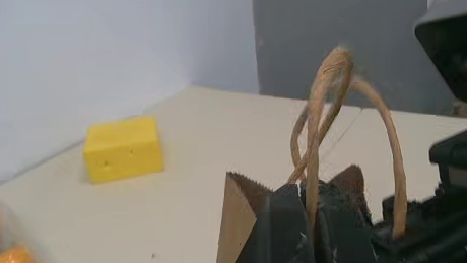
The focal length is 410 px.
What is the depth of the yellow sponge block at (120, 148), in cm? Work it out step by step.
Real size ≈ 10.5 cm
Edge pixels: (85, 155), (159, 142)
Size in the image = √((159 − 85)² + (155 − 142)²) = 75 px
Distance = focal length × real size / size in the image = 410 × 10.5 / 75 = 57.4 cm
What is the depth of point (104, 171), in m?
0.58
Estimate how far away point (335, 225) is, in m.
0.07
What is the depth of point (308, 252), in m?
0.07
